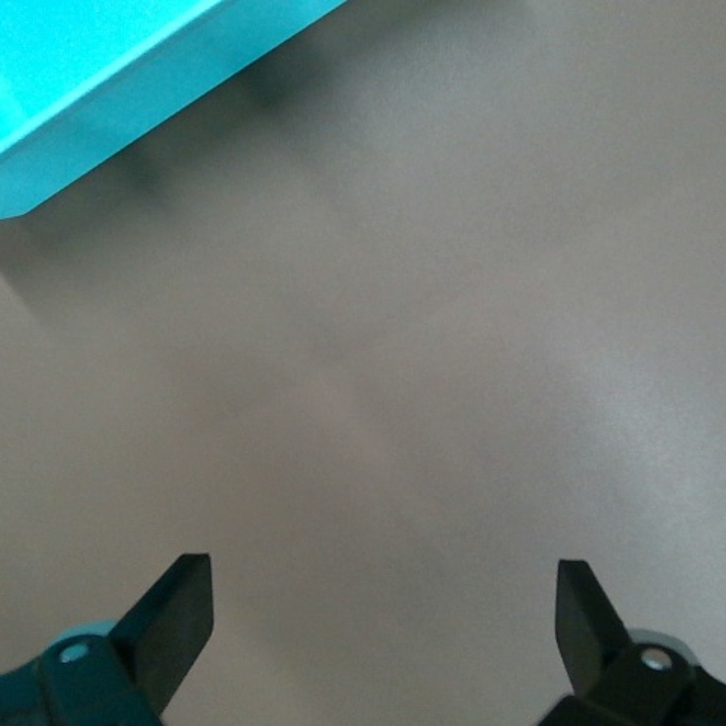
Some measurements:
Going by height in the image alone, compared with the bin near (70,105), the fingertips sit lower.
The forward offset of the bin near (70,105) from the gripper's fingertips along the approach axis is 7.0 cm.
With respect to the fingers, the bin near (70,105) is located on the left.
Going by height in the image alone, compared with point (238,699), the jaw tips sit higher.
